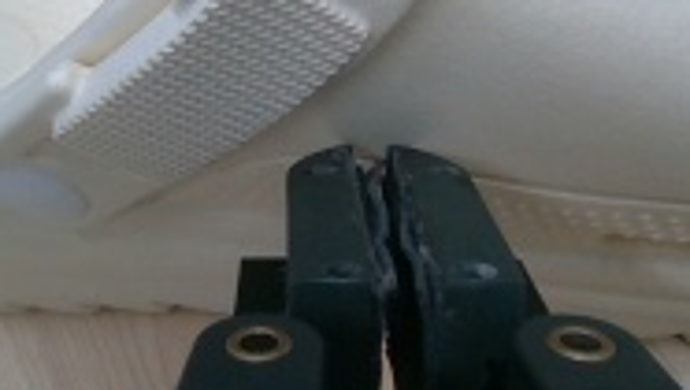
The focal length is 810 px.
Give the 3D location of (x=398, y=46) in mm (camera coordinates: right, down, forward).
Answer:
(6, -17, 94)

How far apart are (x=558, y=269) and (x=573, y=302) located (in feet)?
0.036

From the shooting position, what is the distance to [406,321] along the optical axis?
0.268 feet

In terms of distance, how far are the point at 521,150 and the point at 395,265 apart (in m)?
0.021

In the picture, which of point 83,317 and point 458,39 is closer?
point 458,39

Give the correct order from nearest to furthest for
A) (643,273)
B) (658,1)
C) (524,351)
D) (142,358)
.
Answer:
(524,351) < (658,1) < (643,273) < (142,358)

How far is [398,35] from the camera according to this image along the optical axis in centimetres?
9.9

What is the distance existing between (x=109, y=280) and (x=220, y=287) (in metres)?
0.021

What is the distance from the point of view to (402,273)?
0.083 meters

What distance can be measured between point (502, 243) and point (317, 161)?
0.086 feet

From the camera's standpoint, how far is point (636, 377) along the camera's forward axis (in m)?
0.066

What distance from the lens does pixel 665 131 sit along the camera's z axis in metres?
0.104

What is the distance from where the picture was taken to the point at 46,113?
90 mm

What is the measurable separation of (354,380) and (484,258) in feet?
0.055

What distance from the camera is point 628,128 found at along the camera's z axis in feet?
0.343

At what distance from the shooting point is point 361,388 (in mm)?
76

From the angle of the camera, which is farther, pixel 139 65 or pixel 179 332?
pixel 179 332

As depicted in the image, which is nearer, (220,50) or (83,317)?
(220,50)

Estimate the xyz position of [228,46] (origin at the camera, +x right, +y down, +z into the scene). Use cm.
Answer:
(-1.2, -1.5, 8.1)

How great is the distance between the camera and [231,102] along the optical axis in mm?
87

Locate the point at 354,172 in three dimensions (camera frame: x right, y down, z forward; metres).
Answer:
(0.001, -0.003, 0.095)

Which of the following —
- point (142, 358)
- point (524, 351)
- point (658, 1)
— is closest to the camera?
point (524, 351)

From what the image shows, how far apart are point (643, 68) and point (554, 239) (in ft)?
0.079
